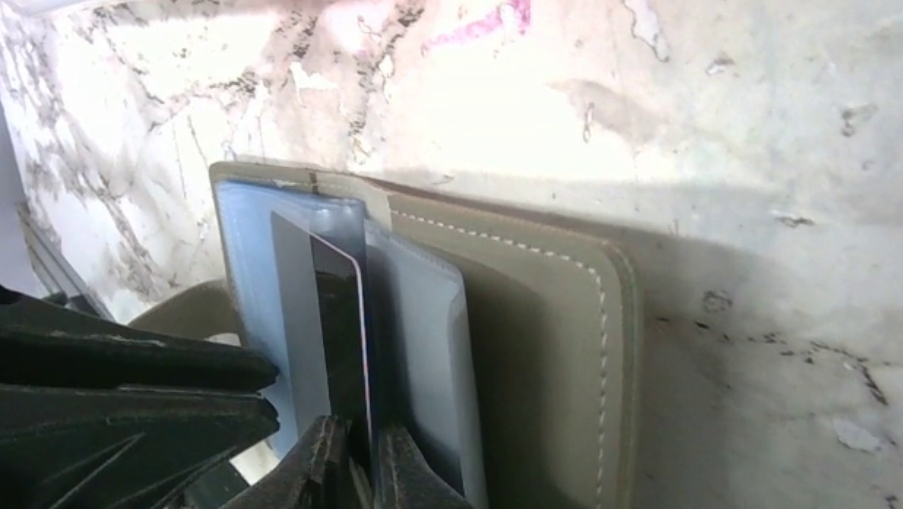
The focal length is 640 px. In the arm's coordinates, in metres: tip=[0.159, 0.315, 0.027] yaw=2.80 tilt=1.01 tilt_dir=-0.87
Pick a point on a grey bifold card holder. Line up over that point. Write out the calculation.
Grey bifold card holder: at (551, 287)
Spot straight below the gripper: (412, 411)
Error right in the image ≈ 0.040 m
Error up in the image ≈ 0.044 m
Image right, in the arm's axes = (cos(yaw), sin(yaw)) = (cos(2.80), sin(2.80)) = (-0.942, 0.335)
Image up, in the arm's axes = (-sin(yaw), cos(yaw)) = (-0.335, -0.942)
Move = error right × image right + error up × image up = 0.040 × (-0.942, 0.335) + 0.044 × (-0.335, -0.942) = (-0.052, -0.028) m
New position = tip + move = (0.159, 0.315) + (-0.052, -0.028) = (0.107, 0.287) m
Distance to move = √((-0.052)² + (-0.028)²) = 0.059 m
Lined up already (within 0.02 m)? 0.059 ≥ 0.02, so no
